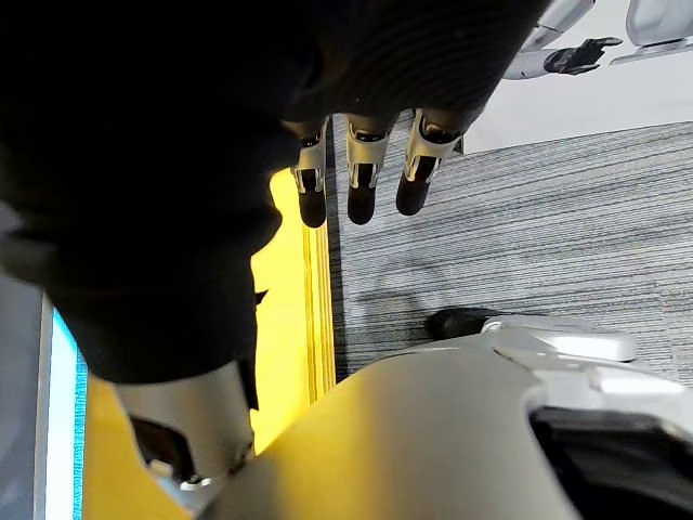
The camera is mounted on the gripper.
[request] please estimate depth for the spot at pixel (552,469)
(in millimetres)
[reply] 89 mm.
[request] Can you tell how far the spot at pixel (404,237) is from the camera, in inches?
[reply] 23.1 in.
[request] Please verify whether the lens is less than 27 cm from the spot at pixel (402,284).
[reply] No.
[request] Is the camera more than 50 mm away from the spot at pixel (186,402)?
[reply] Yes.
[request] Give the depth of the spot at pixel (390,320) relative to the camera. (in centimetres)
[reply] 58.4 cm.
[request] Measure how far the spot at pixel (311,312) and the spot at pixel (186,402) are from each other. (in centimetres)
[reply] 38.1 cm.
